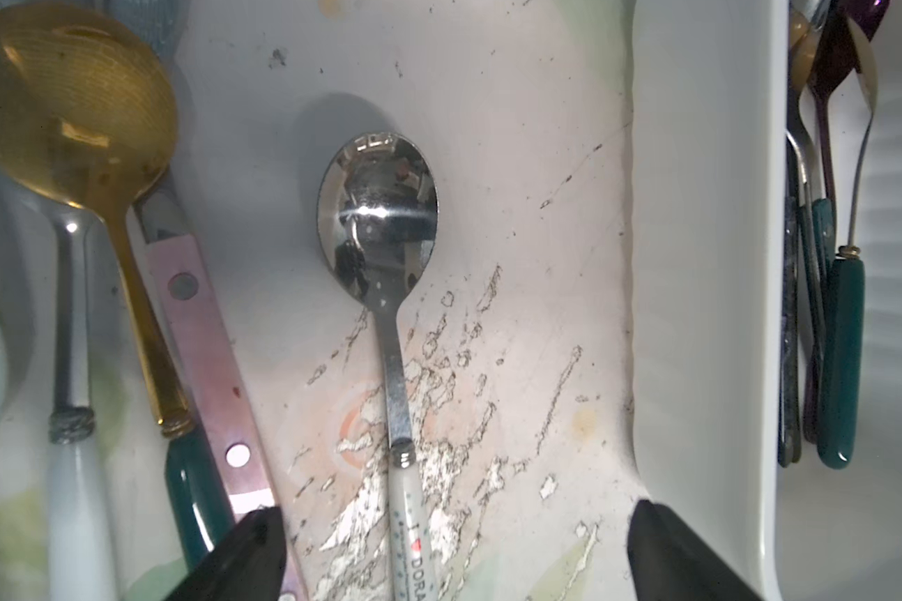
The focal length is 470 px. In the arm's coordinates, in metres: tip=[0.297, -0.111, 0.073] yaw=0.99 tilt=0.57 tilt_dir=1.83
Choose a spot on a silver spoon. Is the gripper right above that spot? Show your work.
Silver spoon: pixel (376, 196)
Going straight down, the gripper lands at: (388, 399)
Error right in the picture ~ -0.007 m
Error up in the picture ~ 0.059 m
Picture right, in the arm's axes = (cos(yaw), sin(yaw)) = (cos(0.99), sin(0.99)) = (0.549, 0.836)
Picture up, in the arm's axes = (-sin(yaw), cos(yaw)) = (-0.836, 0.549)
Move = error right * picture right + error up * picture up = -0.007 * (0.549, 0.836) + 0.059 * (-0.836, 0.549) = (-0.053, 0.027) m
Target = tip + move = (0.297, -0.111) + (-0.053, 0.027) = (0.244, -0.084) m
Length of the move = sqrt((-0.053)**2 + 0.027**2) = 0.059 m
Lined up (within 0.02 m)? 0.059 >= 0.02, so no
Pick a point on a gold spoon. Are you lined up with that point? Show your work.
Gold spoon: pixel (64, 94)
Going straight down, the gripper lands at: (388, 399)
Error right in the picture ~ -0.075 m
Error up in the picture ~ 0.080 m
Picture right, in the arm's axes = (cos(yaw), sin(yaw)) = (cos(0.99), sin(0.99)) = (0.549, 0.836)
Picture up, in the arm's axes = (-sin(yaw), cos(yaw)) = (-0.836, 0.549)
Move = error right * picture right + error up * picture up = -0.075 * (0.549, 0.836) + 0.080 * (-0.836, 0.549) = (-0.108, -0.019) m
Target = tip + move = (0.297, -0.111) + (-0.108, -0.019) = (0.189, -0.130) m
Length of the move = sqrt((-0.108)**2 + (-0.019)**2) = 0.110 m
Lined up (within 0.02 m)? 0.110 >= 0.02, so no
